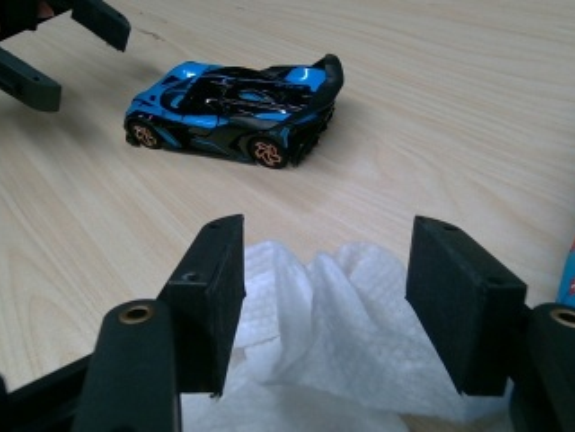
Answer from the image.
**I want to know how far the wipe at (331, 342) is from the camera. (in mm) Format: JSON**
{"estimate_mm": 145}

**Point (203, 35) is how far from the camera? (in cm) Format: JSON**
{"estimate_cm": 36.0}

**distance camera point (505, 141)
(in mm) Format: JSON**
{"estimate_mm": 204}

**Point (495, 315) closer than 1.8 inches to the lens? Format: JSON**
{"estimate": false}

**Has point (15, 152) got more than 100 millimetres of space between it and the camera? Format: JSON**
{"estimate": true}

